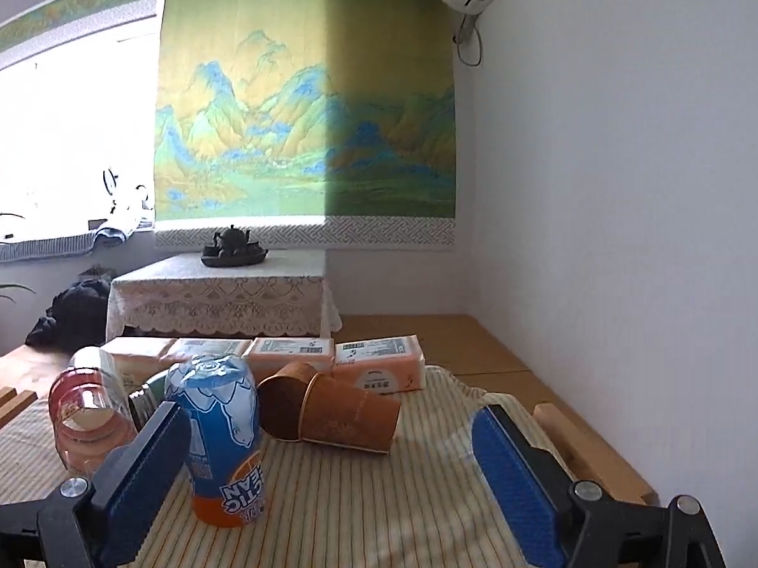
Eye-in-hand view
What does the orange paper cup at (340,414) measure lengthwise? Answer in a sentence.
Tip to tip, the orange paper cup at (340,414) measures about 8.6 cm.
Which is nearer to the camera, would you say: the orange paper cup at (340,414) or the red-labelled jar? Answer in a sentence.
Comparing the orange paper cup at (340,414) and the red-labelled jar, the smaller distance from the camera belongs to the red-labelled jar.
